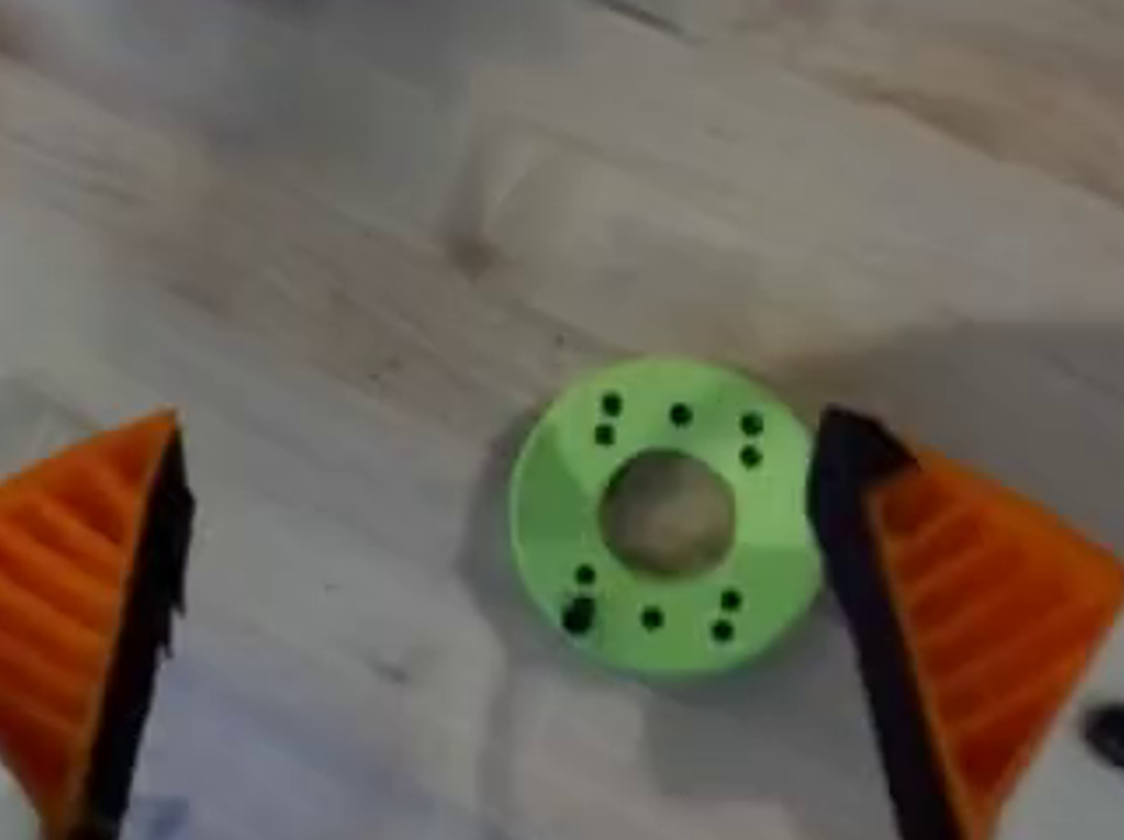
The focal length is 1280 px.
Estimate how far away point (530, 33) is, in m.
0.378
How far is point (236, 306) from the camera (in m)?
0.398
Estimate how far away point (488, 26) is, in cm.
38.1
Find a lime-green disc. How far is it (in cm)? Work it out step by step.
Location: (667, 628)
Edge pixels: (650, 358), (675, 676)
Size in the image = √((675 − 650)² + (676 − 358)²) = 319 px
Physical size ≈ 8.7 cm
Depth = focal length × physical size / size in the image = 1280 × 8.7 / 319 = 34.9 cm
